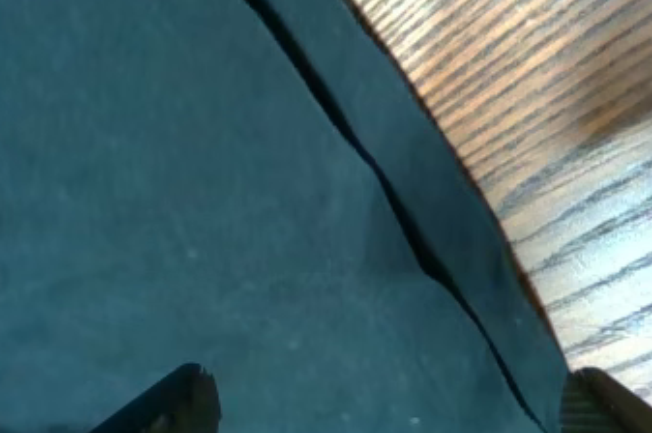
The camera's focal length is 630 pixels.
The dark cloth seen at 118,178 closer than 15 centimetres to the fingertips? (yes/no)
Yes
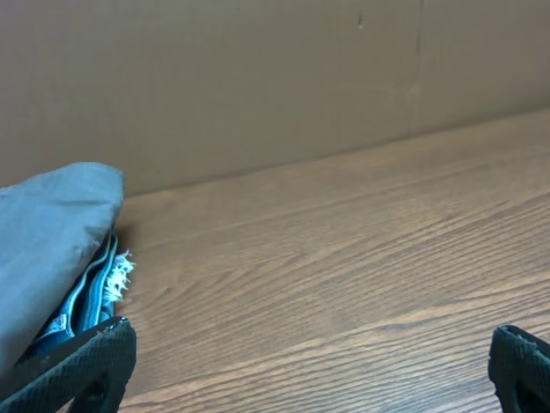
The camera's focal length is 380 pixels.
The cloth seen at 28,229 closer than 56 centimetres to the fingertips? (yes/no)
Yes
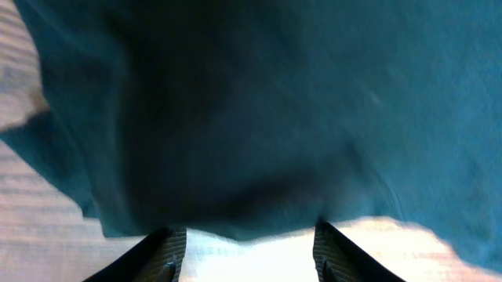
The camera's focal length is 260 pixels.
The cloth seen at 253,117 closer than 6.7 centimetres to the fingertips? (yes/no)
Yes
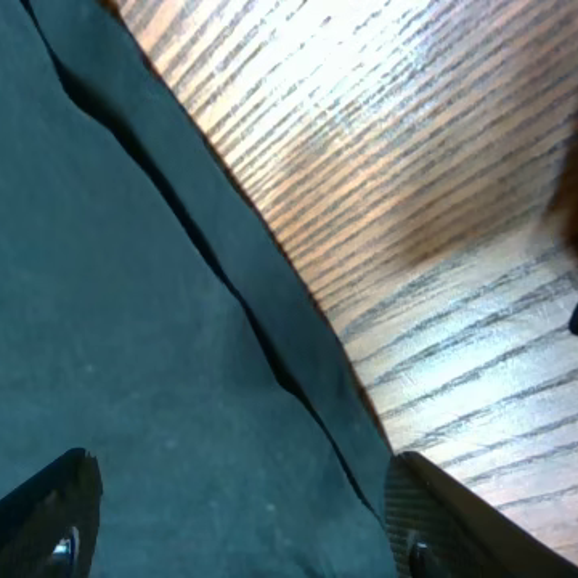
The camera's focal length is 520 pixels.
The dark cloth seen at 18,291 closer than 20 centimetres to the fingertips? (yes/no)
Yes
